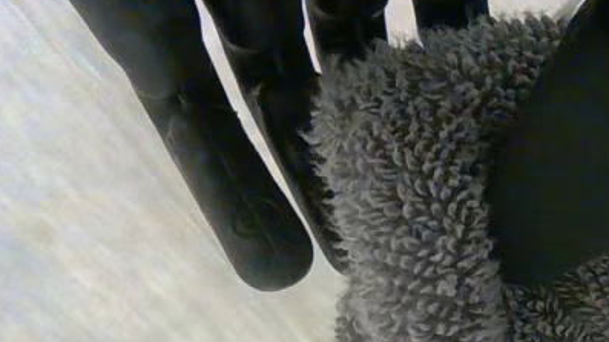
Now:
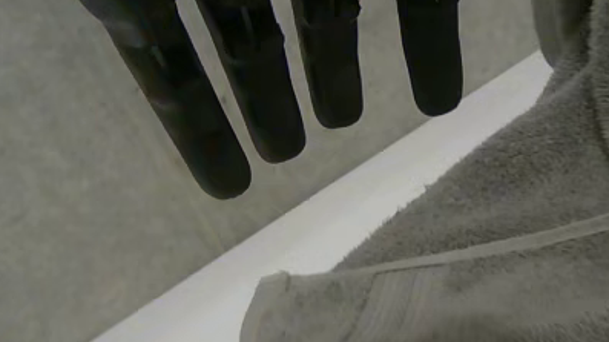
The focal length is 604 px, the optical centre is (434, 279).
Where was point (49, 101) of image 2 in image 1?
[213, 319]
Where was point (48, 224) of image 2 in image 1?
out of view
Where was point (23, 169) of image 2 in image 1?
out of view
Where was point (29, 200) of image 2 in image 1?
out of view
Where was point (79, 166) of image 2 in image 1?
out of view
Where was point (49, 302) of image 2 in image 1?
out of view
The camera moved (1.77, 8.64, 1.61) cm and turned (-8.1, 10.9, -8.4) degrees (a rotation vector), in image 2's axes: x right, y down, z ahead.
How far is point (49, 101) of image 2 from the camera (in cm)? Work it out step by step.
In image 1: (213, 319)
Lens distortion: small
Corrected for the turn = (213, 319) rotated by (8.1, -10.9, 8.4) degrees = (73, 188)
Disparity in y = 188 - 101 = 87 px
Pixels from centre = 188 - 279 = -91 px
Depth = (focal length * move down - pixels from centre * move ahead) / disparity = (604 * 8.64 - (-91) * 1.61) / 87 = (5218.56 - (-146.51)) / 87 = 5365.07 / 87 = 61.7 cm
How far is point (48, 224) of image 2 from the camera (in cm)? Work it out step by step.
In image 1: out of view, so can't triangulate
Depth by eye ~ 61.6 cm
